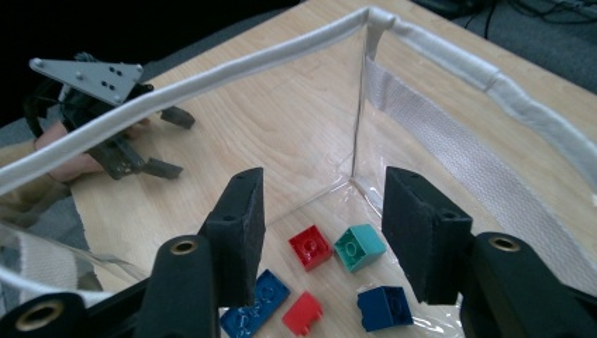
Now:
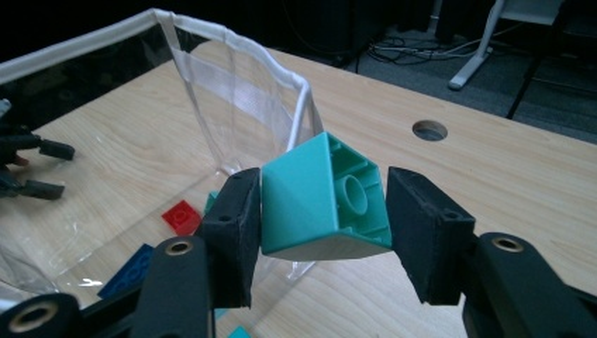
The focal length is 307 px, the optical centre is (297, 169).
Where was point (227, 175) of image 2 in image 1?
[362, 194]
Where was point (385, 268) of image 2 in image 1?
out of view
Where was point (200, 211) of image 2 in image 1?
[328, 237]
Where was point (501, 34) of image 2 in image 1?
out of view
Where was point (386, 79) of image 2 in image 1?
[524, 41]
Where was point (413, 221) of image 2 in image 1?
on the gripper
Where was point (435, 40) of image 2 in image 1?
out of view
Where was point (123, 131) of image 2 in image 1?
[241, 99]
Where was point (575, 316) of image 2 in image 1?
on the gripper
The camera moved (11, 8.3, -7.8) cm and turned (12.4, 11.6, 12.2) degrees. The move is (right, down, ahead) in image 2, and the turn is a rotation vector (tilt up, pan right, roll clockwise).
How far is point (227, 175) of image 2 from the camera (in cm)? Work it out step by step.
In image 1: (362, 194)
Lens distortion: small
Without the rotation = (362, 194) rotated by (-12.4, -11.6, -12.2) degrees = (311, 253)
Parallax in x = 311 - 227 = 84 px
Pixels from centre = 311 - 297 = 14 px
Depth = (focal length · move right - pixels from centre · move ahead) / parallax = (307 · 11 - 14 · (-7.8)) / 84 = (3377 - (-109.2)) / 84 = 3486.2 / 84 = 41.5 cm
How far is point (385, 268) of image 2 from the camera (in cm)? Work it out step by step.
In image 1: out of view, so can't triangulate
Estimated depth ≈ 30.9 cm
